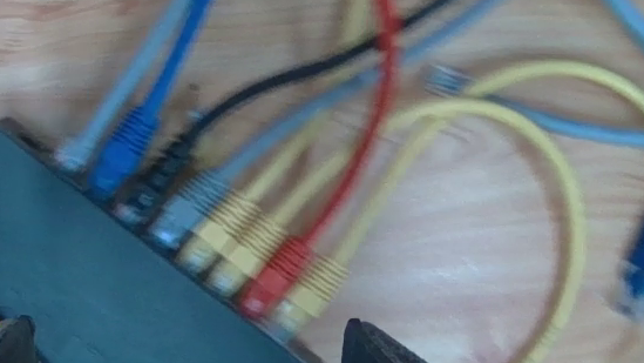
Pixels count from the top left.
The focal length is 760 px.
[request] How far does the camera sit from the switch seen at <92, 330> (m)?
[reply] 0.268m
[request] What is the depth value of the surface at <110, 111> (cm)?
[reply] 27.4cm
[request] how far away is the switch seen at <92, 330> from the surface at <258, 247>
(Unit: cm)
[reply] 6.9cm
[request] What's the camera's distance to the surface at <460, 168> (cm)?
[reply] 32.0cm
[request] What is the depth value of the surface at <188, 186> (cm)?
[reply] 27.4cm
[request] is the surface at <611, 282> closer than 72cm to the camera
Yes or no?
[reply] Yes
